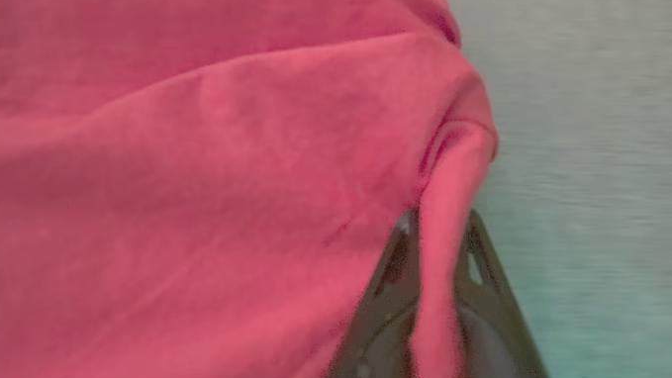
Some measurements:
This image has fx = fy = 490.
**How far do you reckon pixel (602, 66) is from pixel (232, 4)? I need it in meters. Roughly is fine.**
Approximately 0.12 meters

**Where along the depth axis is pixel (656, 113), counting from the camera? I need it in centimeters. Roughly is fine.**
Approximately 14 centimeters

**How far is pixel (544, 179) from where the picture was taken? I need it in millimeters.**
Approximately 132 millimeters

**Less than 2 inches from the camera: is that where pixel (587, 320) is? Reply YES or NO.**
NO

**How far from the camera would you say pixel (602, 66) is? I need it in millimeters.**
Approximately 151 millimeters

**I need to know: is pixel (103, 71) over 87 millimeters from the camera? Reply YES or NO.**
YES

